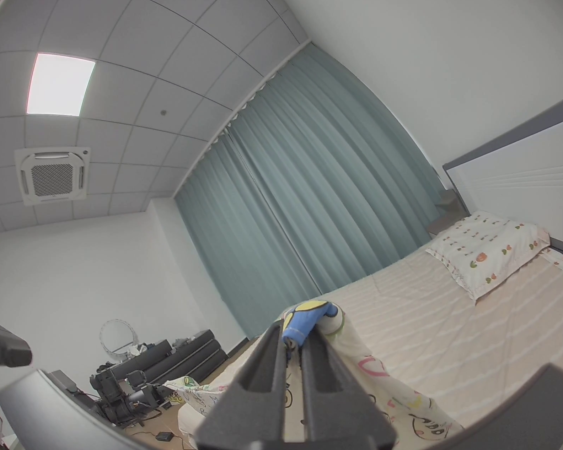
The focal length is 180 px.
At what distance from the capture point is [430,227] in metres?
1.38

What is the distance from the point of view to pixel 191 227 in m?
3.00

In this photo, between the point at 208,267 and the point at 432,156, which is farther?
the point at 208,267

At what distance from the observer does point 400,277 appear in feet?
3.39

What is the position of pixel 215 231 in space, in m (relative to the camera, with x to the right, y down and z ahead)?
(-1.006, 0.101, 2.703)

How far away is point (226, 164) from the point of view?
7.975ft

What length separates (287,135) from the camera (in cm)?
194.2

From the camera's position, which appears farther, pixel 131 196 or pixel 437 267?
pixel 131 196

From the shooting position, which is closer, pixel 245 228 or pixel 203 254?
pixel 245 228

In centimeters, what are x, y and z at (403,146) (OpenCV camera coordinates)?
(112.2, -72.8, 140.7)

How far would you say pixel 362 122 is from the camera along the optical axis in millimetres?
1545

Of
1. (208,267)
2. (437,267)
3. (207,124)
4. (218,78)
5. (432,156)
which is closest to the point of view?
(437,267)

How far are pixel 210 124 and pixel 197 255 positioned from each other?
2.06 meters

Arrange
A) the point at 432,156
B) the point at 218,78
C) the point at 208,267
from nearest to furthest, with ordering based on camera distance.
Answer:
the point at 432,156
the point at 218,78
the point at 208,267

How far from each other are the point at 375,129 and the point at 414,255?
1195 millimetres

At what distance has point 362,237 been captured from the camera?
5.605ft

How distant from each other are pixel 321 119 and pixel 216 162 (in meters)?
1.60

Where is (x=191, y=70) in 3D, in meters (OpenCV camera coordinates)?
(-0.917, -1.539, 1.385)

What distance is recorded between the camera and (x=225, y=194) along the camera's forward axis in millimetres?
2509

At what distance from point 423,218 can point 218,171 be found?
2581mm

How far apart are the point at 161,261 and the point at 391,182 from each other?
3438 millimetres

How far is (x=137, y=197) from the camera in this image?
2.54 meters

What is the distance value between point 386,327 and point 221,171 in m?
2.55
